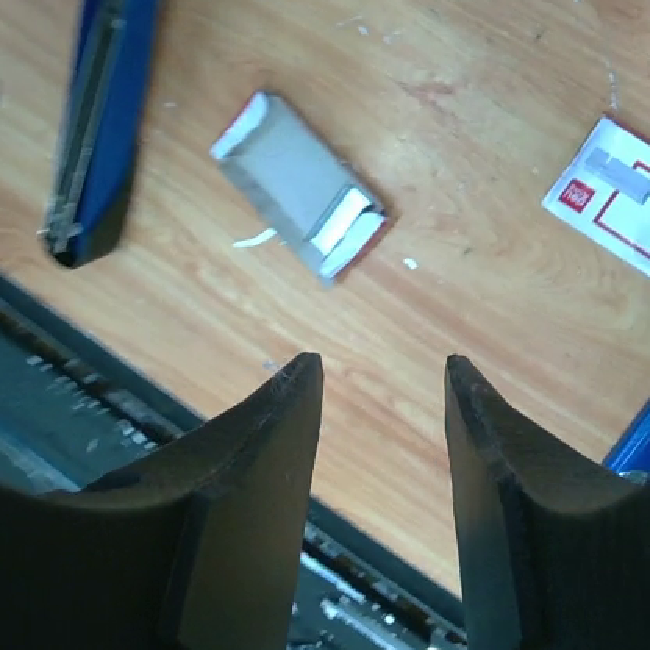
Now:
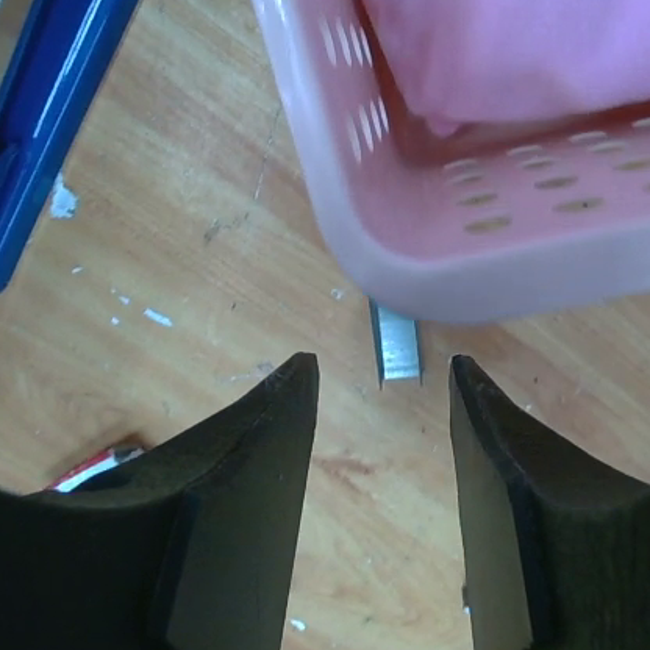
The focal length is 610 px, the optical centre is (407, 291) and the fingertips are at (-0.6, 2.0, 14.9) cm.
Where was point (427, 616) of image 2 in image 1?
[517, 242]
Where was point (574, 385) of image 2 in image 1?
out of view
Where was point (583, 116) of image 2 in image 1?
out of view
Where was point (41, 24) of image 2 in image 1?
out of view
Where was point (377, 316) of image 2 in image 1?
out of view
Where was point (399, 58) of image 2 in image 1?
out of view
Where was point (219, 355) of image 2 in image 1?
[331, 6]
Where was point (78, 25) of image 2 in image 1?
out of view
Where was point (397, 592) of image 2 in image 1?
[488, 218]
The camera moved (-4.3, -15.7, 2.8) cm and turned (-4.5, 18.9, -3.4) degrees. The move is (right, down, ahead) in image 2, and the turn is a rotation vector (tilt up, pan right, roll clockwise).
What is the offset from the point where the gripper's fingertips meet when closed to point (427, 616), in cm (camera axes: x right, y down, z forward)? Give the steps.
In image 1: (517, 242)
Lens distortion: small
Without the rotation = (517, 242) rotated by (4.5, -18.9, 3.4) degrees = (318, 194)
Parallax in y = 194 - 616 = -422 px
Pixels from centre = 194 - 291 = -97 px
Depth = (focal length × move down - pixels from centre × move ahead) / parallax = (610 × (-15.7) - (-97) × 2.8) / (-422) = (-9577 - (-271.6)) / (-422) = -9305.4 / (-422) = 22.1 cm
Right of the camera = (x - centre x) × depth / focal length = (427 - 407) × 22.1 / 610 = 0.7 cm
Down from the camera = (y - centre y) × depth / focal length = (616 - 291) × 22.1 / 610 = 11.8 cm
Offset = (right, down, depth) - fingertips = (0.7, 11.8, 22.1) - (-0.6, 2.0, 14.9) = (1.3, 9.8, 7.2) cm
Is that point where the fingertips would close? no
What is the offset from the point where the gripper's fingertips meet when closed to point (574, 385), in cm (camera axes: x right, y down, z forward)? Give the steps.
In image 1: out of view, so can't triangulate
Depth ≈ 18.7 cm
Right of the camera = (x - centre x) × depth / focal length = (574 - 407) × 18.7 / 610 = 5.1 cm
Down from the camera = (y - centre y) × depth / focal length = (385 - 291) × 18.7 / 610 = 2.9 cm
Offset = (right, down, depth) - fingertips = (5.1, 2.9, 18.7) - (-0.6, 2.0, 14.9) = (5.7, 0.9, 3.8) cm
Is that point where the fingertips would close? no
